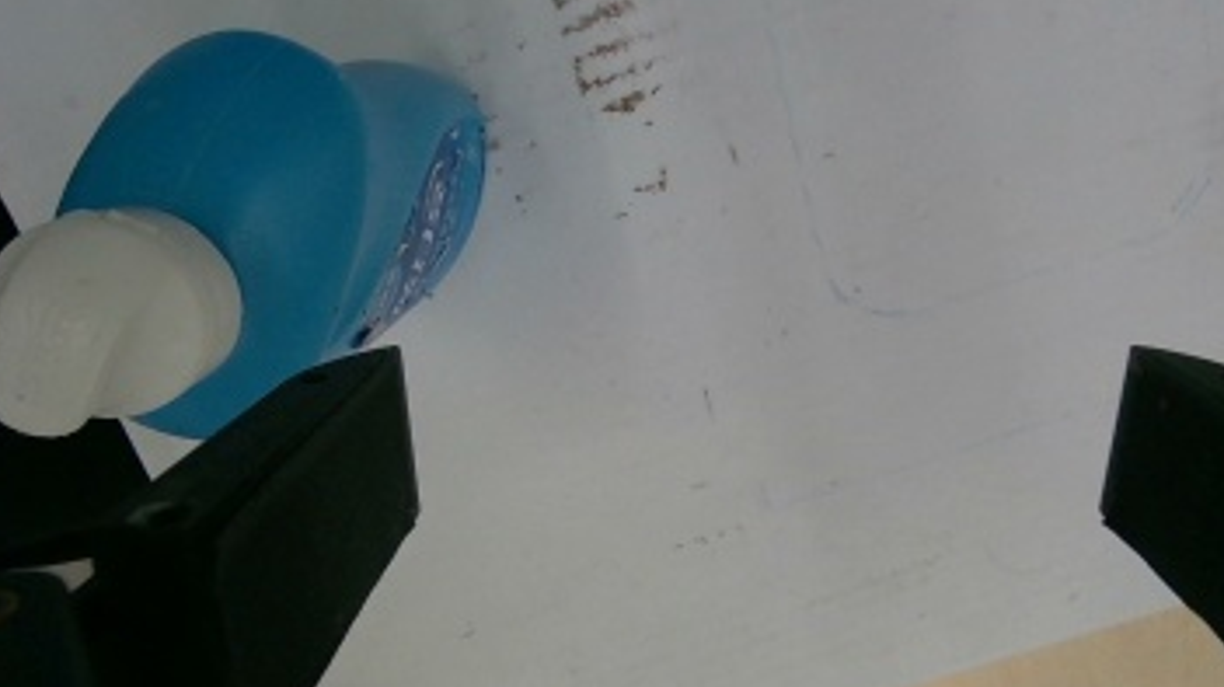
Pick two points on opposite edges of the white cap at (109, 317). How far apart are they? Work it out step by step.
Actual size ≈ 3.3 cm
Opposite edges: (109, 210), (109, 416)
Size in the image = 416 - 210 = 206 px
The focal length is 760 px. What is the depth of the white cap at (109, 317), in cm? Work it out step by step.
Distance = focal length × actual size / size in the image = 760 × 3.3 / 206 = 12.2 cm
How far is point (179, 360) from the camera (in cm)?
12.3
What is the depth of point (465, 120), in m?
0.259
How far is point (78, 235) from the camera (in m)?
0.116
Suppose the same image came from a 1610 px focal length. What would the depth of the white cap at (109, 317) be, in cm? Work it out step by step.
Distance = focal length × actual size / size in the image = 1610 × 3.3 / 206 = 25.8 cm
